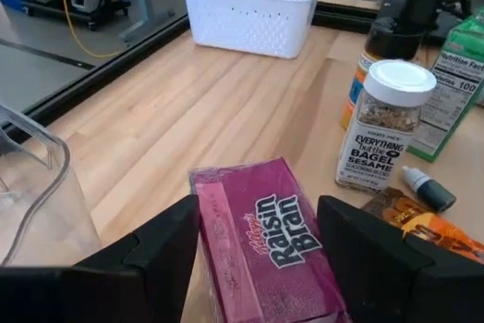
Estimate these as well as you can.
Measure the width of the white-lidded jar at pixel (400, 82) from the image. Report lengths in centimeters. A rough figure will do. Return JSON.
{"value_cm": 4}
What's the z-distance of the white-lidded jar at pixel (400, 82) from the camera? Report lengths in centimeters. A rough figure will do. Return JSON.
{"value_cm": 20}
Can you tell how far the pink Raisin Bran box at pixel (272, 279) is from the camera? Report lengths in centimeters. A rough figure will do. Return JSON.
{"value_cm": 9}
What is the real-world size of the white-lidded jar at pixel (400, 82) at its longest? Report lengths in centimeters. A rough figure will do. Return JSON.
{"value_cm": 11}
